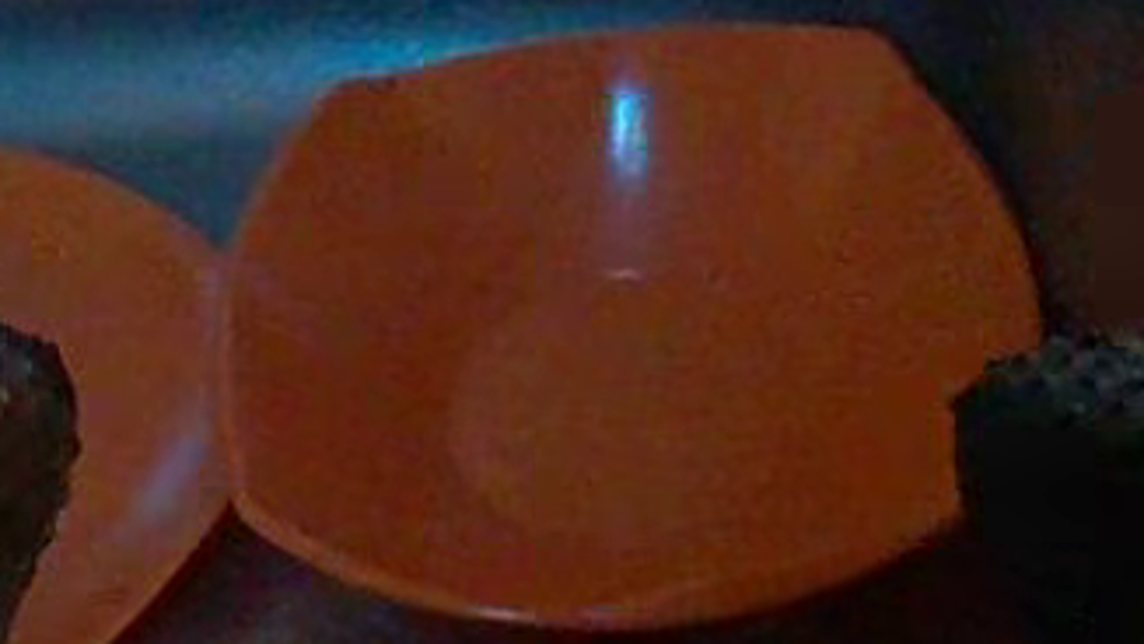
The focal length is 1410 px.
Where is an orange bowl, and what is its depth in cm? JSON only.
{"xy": [606, 330], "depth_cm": 35.8}
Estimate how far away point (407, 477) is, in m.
0.335
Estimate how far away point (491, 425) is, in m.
0.352
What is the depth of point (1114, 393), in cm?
8.4
